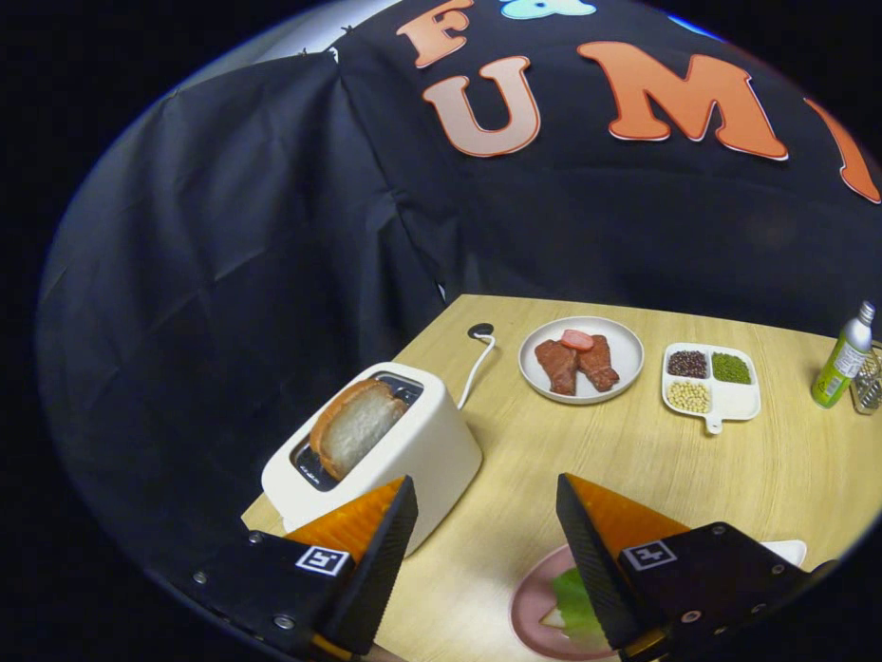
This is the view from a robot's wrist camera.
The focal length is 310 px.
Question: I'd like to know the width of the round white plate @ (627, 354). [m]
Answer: 0.208 m

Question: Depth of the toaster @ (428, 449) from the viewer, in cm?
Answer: 27.2 cm

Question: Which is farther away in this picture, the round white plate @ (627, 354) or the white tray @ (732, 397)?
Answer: The round white plate

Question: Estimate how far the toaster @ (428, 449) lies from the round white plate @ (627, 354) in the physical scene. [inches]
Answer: 14.6 in

